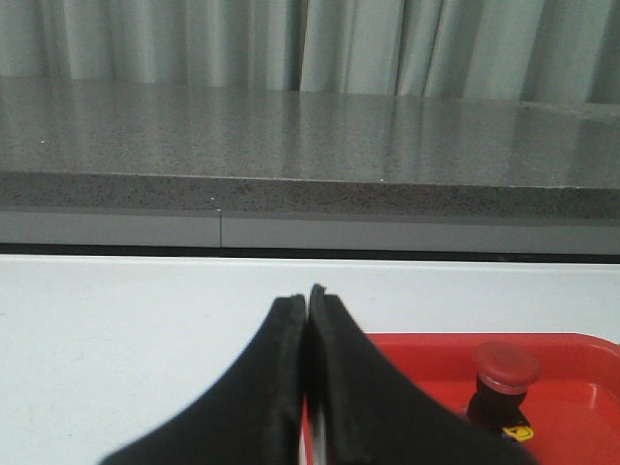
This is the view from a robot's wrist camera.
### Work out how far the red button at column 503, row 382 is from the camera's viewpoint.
Around 0.296 m

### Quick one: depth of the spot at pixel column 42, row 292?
Around 0.488 m

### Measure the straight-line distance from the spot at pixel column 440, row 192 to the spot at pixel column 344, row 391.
Around 0.501 m

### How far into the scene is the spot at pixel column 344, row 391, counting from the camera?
Around 0.076 m

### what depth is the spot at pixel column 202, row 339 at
Around 0.435 m

